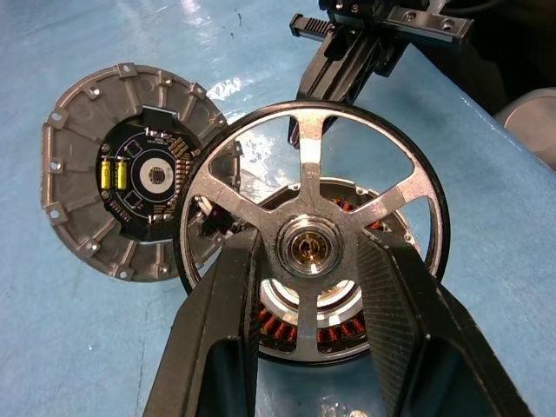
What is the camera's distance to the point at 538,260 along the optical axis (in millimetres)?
169

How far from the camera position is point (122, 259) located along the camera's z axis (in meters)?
0.136

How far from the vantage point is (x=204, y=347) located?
0.203ft

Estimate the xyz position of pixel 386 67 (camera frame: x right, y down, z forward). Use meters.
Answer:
(0.064, -0.086, 0.201)

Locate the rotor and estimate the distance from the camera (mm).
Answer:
[309, 248], 104 mm

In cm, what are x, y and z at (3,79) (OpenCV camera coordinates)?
(-32.2, -15.6, 39.2)

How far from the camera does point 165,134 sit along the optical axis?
151mm

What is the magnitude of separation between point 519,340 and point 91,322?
224 millimetres

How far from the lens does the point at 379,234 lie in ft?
0.303

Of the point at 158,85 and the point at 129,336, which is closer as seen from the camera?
the point at 158,85

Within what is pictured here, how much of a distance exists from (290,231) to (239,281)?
0.034 m

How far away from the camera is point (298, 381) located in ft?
0.529

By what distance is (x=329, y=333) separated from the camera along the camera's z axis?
13.2cm

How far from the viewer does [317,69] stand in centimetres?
18.7

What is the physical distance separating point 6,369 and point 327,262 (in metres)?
0.208

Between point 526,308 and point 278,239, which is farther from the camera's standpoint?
point 526,308

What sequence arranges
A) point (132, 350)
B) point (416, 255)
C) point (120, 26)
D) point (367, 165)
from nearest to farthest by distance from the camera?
point (416, 255)
point (132, 350)
point (367, 165)
point (120, 26)

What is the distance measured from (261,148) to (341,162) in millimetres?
59
